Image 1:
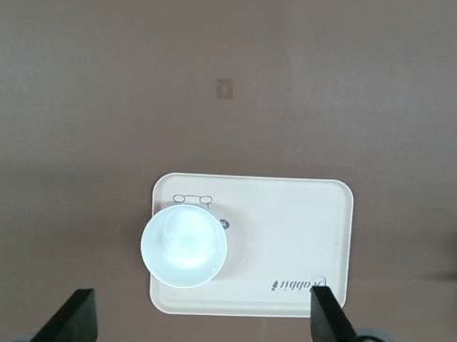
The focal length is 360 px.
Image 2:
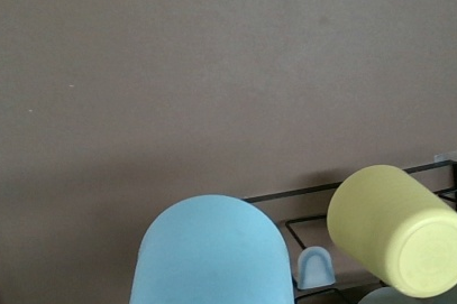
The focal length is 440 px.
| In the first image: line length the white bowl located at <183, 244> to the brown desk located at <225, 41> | 0.309 m. |
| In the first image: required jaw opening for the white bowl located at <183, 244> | 0.120 m. |
